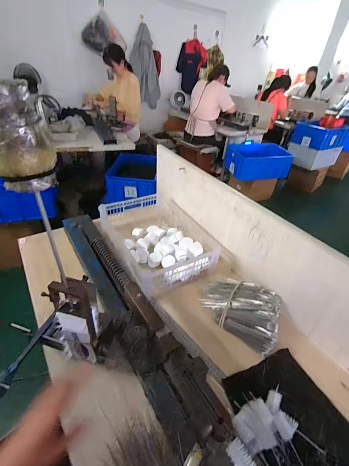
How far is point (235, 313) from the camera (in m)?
0.643
